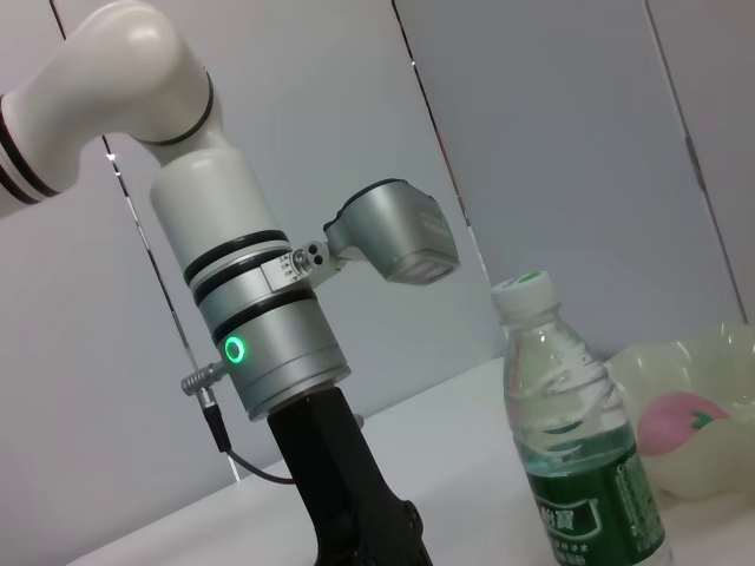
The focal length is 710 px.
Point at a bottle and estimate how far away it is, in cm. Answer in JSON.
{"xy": [564, 407], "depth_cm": 35.9}
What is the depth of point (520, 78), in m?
0.769
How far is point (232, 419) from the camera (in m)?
0.870
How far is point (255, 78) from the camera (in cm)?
87.9
